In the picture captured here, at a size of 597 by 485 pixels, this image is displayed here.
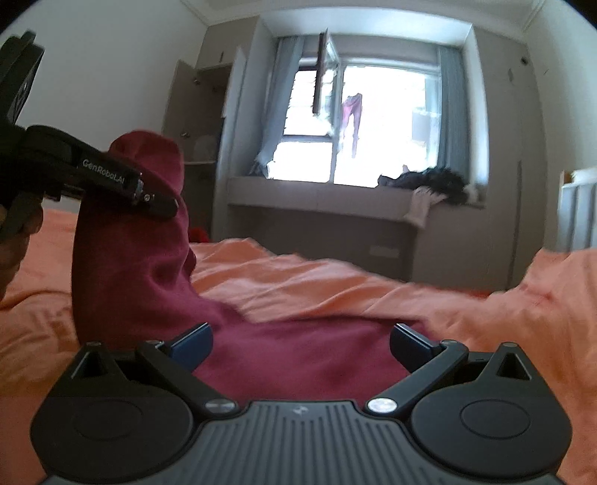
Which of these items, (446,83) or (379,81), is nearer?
(446,83)

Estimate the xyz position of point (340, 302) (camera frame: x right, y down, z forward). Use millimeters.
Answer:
(67, 72, 489)

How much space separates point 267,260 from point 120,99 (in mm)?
1704

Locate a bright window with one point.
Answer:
(373, 123)

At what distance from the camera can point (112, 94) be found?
1.246 meters

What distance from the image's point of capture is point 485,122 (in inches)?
58.15

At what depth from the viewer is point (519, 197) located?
146.0 centimetres

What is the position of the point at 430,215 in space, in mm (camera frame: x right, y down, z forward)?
(815, -296, 1629)

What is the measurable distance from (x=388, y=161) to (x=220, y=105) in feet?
5.825

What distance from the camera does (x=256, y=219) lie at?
2.427 m

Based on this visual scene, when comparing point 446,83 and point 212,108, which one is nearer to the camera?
point 446,83

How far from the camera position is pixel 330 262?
2.486ft

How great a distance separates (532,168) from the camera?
4.594 ft

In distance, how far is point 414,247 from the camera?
67.68 inches

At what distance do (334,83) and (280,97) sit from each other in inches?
21.68

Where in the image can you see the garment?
[141,253]

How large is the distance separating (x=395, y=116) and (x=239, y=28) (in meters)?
1.774

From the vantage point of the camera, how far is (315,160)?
2.480m

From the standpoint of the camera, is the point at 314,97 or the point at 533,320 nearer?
the point at 533,320
